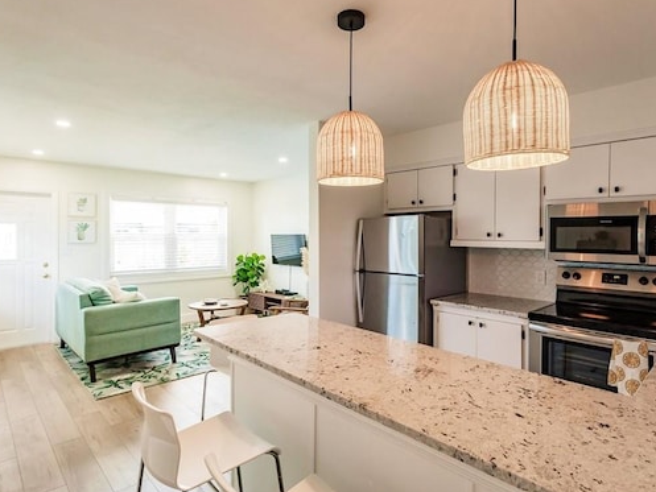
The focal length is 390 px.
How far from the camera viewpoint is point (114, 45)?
2.10m

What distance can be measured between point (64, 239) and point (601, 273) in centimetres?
619

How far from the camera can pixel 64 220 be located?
5.42 m

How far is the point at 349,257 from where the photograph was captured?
3681 mm

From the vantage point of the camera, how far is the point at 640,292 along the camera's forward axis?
8.56ft

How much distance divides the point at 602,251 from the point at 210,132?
3453 millimetres

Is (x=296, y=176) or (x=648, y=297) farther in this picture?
(x=296, y=176)

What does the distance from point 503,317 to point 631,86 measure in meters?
1.78

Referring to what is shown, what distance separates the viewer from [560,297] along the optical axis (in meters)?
2.98

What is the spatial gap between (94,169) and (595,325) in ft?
20.2

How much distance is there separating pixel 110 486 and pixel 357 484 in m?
1.80

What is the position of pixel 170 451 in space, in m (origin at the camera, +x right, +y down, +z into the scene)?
(-0.52, 0.68, 1.31)

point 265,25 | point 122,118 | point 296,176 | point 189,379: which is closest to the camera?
point 265,25

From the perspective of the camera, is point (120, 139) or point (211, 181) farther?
point (211, 181)

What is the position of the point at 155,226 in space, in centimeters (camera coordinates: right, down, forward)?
(-274, -32, 630)

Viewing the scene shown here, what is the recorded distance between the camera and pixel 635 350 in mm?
2050

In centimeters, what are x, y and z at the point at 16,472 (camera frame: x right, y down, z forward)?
(-189, 138, 246)

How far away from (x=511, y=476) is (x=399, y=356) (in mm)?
799

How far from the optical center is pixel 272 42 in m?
2.05

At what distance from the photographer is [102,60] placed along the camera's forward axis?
227 centimetres

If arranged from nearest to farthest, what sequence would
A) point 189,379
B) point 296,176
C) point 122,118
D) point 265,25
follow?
point 265,25, point 122,118, point 189,379, point 296,176

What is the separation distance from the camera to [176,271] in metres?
6.53

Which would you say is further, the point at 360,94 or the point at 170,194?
the point at 170,194
